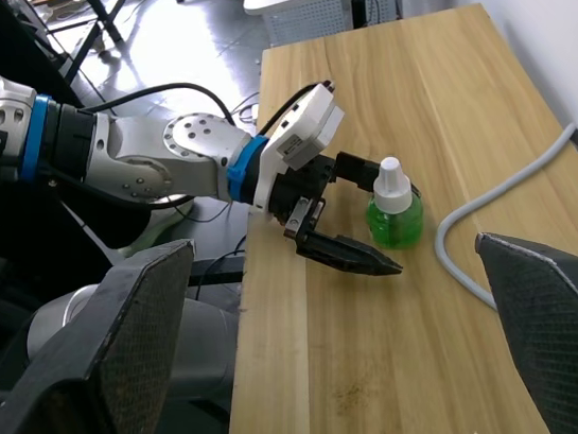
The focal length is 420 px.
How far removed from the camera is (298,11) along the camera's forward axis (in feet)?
2.940

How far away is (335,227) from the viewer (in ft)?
1.205

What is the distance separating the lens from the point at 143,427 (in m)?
0.071

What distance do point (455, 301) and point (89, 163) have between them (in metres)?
0.280

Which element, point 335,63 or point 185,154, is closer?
point 185,154

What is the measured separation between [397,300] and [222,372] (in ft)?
0.678

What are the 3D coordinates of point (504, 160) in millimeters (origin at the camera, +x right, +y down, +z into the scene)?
(192, -50, 361)

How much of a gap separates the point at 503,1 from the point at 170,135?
0.458 meters

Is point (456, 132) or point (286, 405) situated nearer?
point (286, 405)

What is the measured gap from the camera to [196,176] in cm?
32.3

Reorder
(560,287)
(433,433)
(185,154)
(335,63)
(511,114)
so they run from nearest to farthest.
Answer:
1. (560,287)
2. (433,433)
3. (185,154)
4. (511,114)
5. (335,63)

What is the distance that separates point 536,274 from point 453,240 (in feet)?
0.856

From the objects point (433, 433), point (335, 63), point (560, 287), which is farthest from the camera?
point (335, 63)

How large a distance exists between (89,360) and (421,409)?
250mm

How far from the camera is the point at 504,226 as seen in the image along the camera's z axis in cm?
32.1

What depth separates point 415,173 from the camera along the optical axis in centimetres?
38.0

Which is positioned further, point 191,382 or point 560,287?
point 191,382

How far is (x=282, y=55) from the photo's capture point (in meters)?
0.579

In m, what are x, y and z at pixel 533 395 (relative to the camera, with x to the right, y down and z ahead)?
(0.048, 0.035, 0.079)

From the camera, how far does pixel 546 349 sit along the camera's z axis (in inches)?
2.91

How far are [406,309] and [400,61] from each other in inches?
13.10

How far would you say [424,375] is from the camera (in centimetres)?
27.1

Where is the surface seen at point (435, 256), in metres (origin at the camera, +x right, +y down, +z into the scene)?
(0.115, 0.031, 0.322)
